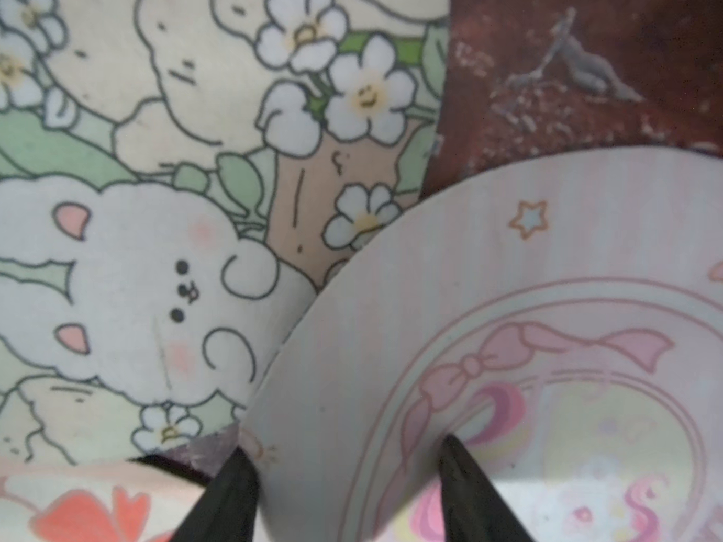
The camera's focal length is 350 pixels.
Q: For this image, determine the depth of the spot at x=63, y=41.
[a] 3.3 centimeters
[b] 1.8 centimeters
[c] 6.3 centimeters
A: c
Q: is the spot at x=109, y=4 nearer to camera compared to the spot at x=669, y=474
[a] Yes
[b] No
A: a
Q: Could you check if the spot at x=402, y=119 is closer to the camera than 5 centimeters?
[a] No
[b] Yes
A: a
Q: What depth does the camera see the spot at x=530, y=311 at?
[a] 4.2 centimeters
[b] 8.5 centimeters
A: b
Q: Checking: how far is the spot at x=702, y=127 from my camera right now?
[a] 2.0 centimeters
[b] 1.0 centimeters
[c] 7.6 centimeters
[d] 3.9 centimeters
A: c
